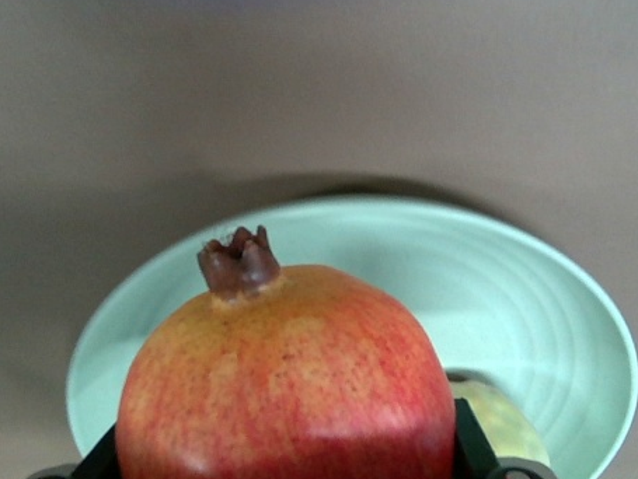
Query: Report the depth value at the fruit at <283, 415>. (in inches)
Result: 4.0 inches.
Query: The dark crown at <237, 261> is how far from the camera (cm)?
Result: The camera is 12.1 centimeters from the dark crown at <237, 261>.
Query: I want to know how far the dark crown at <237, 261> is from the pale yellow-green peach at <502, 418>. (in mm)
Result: Somewhere around 152 millimeters.
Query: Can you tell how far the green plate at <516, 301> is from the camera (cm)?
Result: 20.4 centimeters from the camera.
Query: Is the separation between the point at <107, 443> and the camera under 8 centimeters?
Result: nope
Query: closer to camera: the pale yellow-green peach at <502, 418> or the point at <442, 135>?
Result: The point at <442, 135> sits closer.
